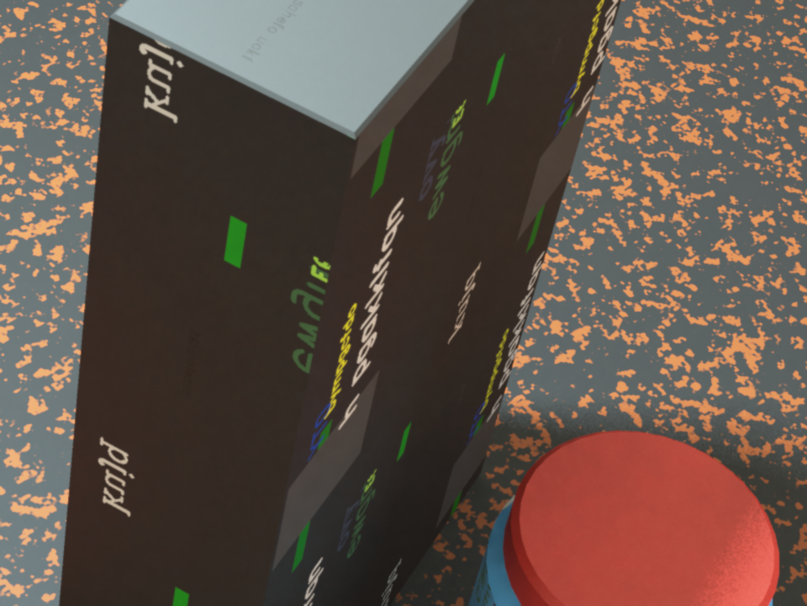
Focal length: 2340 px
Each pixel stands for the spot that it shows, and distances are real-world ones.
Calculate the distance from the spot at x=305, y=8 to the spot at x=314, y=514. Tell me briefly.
Straight line: 6.0 in.

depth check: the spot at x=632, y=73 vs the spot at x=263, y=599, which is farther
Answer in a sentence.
The spot at x=632, y=73 sits farther back.

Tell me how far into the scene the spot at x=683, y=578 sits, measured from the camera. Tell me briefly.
24.3 in, roughly.

